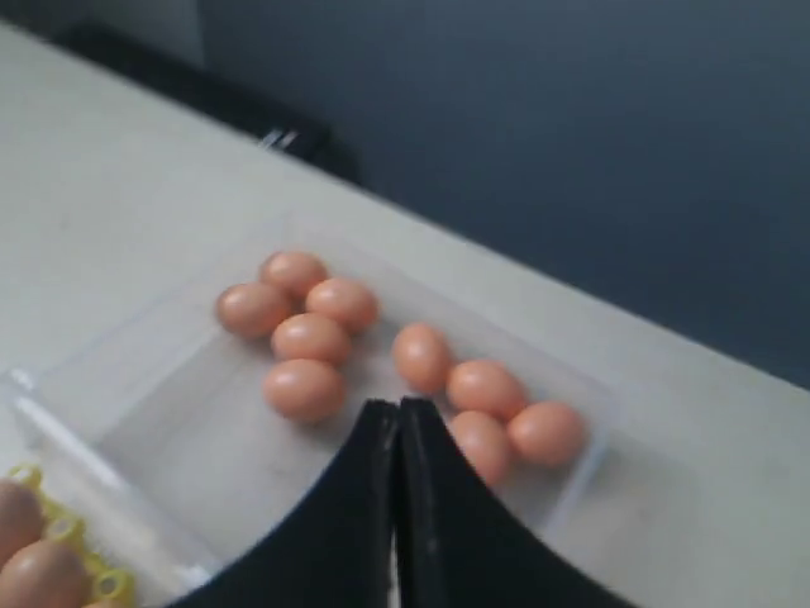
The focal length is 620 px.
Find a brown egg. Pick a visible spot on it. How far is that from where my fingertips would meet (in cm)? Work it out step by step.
Where the fingertips would meet: at (400, 443), depth ≈ 12.0 cm
Brown egg: at (549, 431), depth ≈ 41.6 cm
Forward = object depth - fingertip depth = 41.6 - 12.0 = 29.6 cm
Right of the fingertips ≈ 9.8 cm
Down from the fingertips ≈ 7.0 cm
Straight-line distance = sqrt(forward^2 + right^2 + down^2) = sqrt(29.6^2 + 9.8^2 + 7.0^2) = 32.0 cm
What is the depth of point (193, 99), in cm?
109.5
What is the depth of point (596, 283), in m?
0.966
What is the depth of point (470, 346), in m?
0.478
